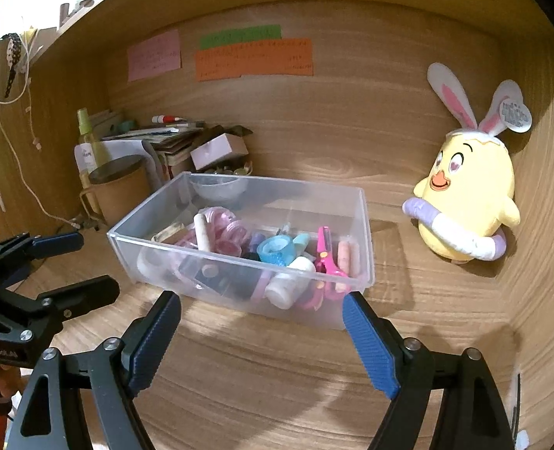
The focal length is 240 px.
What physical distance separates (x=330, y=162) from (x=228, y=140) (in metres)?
0.17

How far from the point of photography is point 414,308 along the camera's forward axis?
219mm

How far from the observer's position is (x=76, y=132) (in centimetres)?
35.1

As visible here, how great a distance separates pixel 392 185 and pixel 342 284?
0.915 feet

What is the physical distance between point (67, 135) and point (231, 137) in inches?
14.33

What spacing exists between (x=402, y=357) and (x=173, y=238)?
9.26 inches

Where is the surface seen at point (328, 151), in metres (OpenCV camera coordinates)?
(0.086, -0.122, 0.379)

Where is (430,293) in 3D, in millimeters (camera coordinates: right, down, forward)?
(182, 78, 232)

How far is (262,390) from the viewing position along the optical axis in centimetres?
15.9

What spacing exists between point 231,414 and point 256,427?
0.074 feet

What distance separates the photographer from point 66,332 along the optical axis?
177mm

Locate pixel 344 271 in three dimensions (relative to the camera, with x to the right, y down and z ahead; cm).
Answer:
(7.3, 4.9, 24.6)

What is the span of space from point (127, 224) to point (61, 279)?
17.7 cm

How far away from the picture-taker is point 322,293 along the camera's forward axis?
18.0cm

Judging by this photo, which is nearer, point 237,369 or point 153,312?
point 153,312

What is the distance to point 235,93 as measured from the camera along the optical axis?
36.4 cm

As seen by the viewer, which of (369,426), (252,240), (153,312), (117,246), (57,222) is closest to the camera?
(153,312)

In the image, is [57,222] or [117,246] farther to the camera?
[57,222]

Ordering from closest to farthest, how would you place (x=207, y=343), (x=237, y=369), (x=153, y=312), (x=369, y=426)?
(x=153, y=312) → (x=369, y=426) → (x=237, y=369) → (x=207, y=343)

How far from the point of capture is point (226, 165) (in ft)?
1.25

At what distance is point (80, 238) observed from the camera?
0.17 metres

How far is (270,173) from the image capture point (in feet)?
1.41

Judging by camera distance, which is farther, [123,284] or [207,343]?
[123,284]
